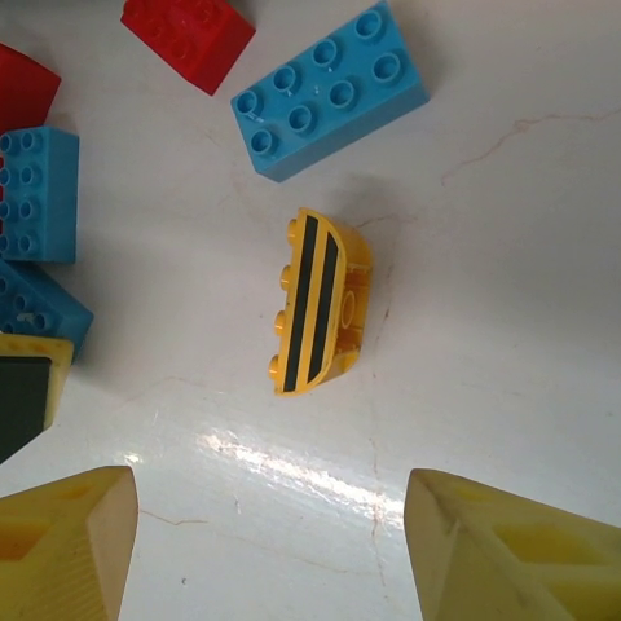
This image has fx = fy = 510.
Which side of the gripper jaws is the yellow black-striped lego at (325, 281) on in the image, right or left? right
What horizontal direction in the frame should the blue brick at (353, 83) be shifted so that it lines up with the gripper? left
